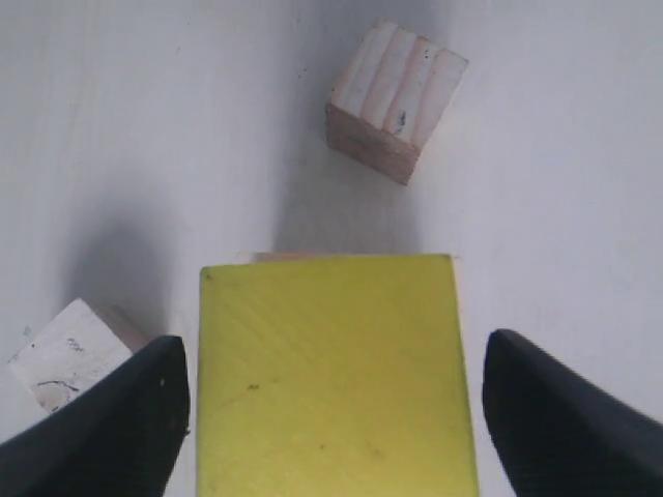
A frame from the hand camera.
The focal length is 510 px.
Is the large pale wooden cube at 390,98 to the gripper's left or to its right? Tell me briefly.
The large pale wooden cube at 390,98 is positioned to the gripper's right.
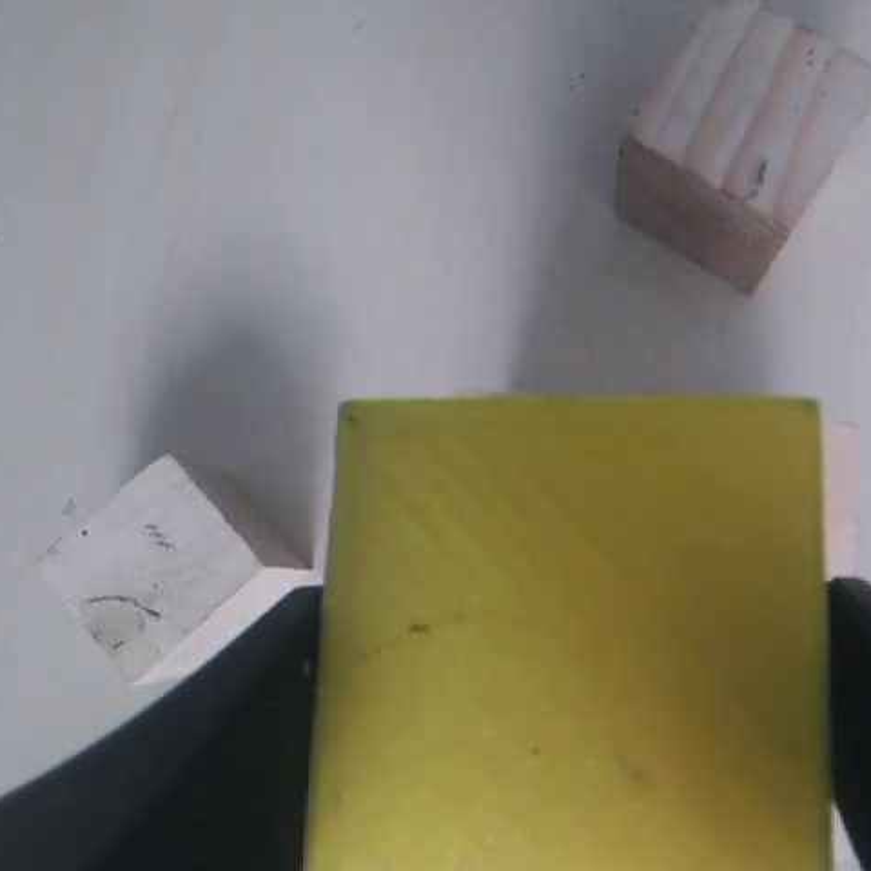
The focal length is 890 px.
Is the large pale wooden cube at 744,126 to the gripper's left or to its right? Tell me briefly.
The large pale wooden cube at 744,126 is positioned to the gripper's right.
